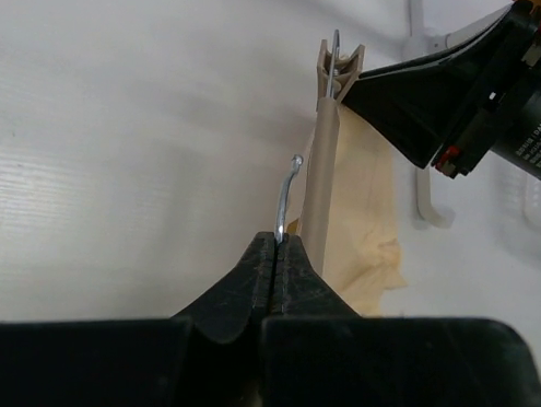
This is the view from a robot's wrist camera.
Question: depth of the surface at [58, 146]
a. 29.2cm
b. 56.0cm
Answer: a. 29.2cm

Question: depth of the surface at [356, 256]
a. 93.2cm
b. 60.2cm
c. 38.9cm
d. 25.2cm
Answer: c. 38.9cm

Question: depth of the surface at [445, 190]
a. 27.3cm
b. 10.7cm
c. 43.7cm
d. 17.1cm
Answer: c. 43.7cm

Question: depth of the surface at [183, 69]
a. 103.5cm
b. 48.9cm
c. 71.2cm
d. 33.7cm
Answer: d. 33.7cm

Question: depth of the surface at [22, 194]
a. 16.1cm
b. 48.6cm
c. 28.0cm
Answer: c. 28.0cm

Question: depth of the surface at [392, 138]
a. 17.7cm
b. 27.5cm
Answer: b. 27.5cm

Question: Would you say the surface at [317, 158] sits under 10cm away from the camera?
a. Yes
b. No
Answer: b. No

